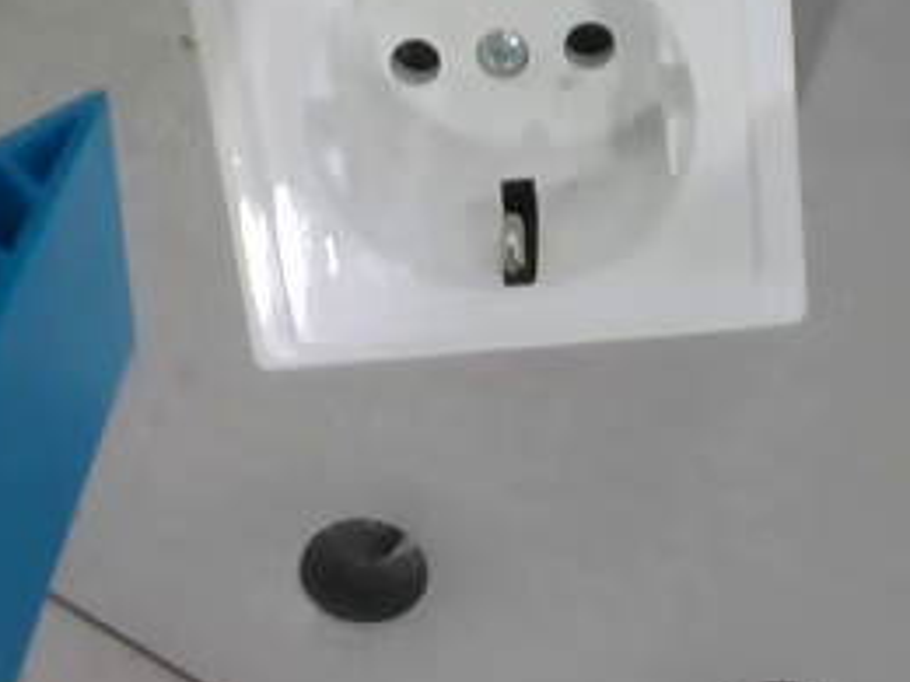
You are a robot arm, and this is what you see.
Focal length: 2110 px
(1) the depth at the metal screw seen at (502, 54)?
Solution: Around 22.8 centimeters.
